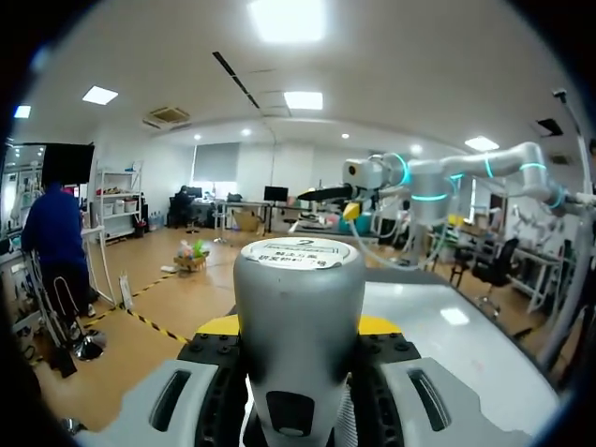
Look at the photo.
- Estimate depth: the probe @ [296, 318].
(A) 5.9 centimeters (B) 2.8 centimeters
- (A)
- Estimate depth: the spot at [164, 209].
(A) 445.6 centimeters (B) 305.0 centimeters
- (A)
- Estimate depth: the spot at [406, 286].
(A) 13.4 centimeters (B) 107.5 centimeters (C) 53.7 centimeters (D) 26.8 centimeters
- (C)
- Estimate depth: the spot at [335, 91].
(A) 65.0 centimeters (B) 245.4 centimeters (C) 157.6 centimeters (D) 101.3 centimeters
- (B)
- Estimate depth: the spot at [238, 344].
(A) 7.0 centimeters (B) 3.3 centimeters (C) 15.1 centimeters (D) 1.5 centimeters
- (A)
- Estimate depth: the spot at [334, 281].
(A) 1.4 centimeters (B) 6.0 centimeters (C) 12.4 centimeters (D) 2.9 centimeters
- (B)
